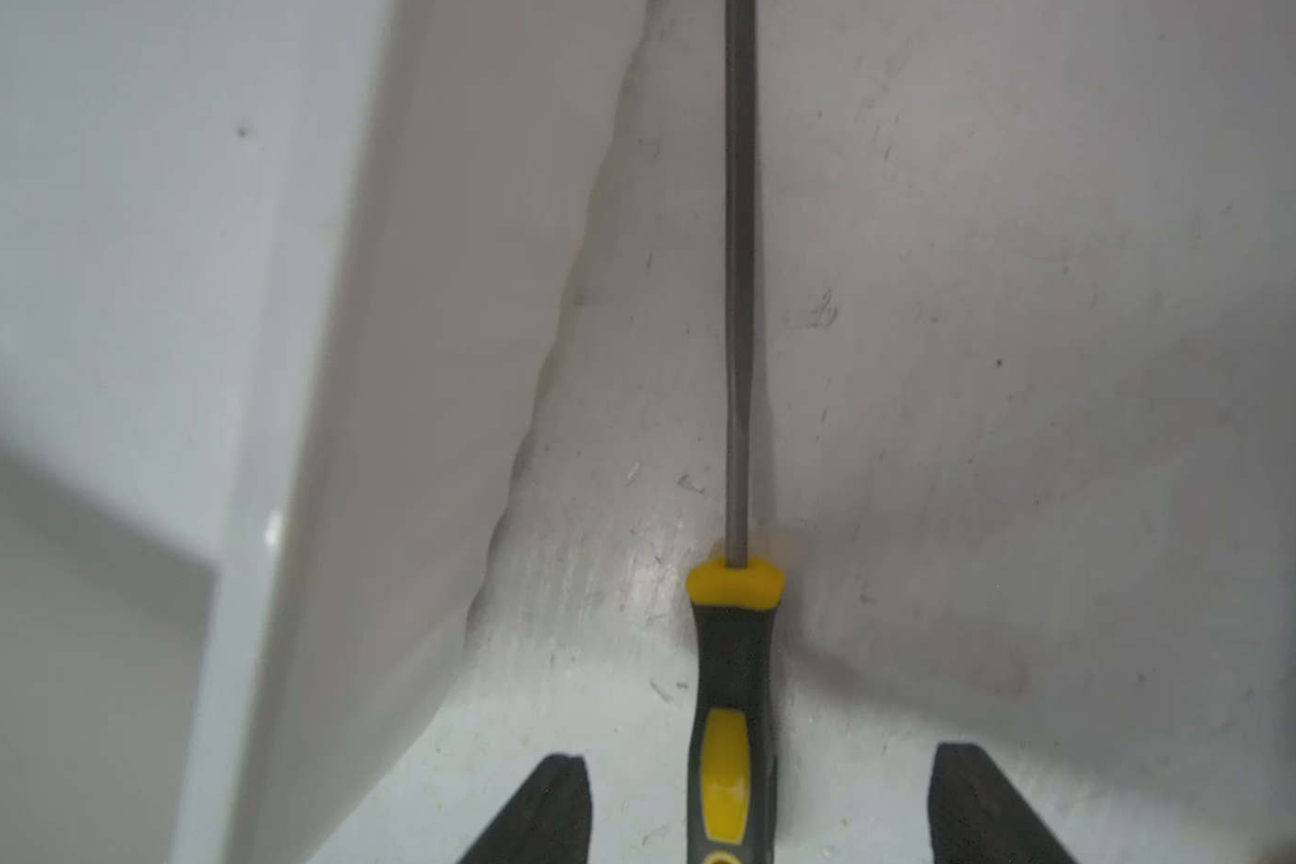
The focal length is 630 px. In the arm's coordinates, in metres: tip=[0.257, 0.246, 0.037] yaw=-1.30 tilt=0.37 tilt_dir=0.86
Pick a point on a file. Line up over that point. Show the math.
File: pixel (734, 675)
Going straight down, the gripper lands at: (716, 699)
Gap right in the image ≈ 0.003 m
Gap up in the image ≈ 0.003 m
Image right, in the arm's axes = (cos(yaw), sin(yaw)) = (cos(-1.30), sin(-1.30)) = (0.267, -0.964)
Image up, in the arm's axes = (-sin(yaw), cos(yaw)) = (0.964, 0.267)
Move = gap right × image right + gap up × image up = 0.003 × (0.267, -0.964) + 0.003 × (0.964, 0.267) = (0.004, -0.002) m
New position = tip + move = (0.257, 0.246) + (0.004, -0.002) = (0.261, 0.244) m
Length of the move = √(0.004² + (-0.002)²) = 0.004 m
Lined up before moving (within 0.02 m)? 0.004 < 0.02, so yes
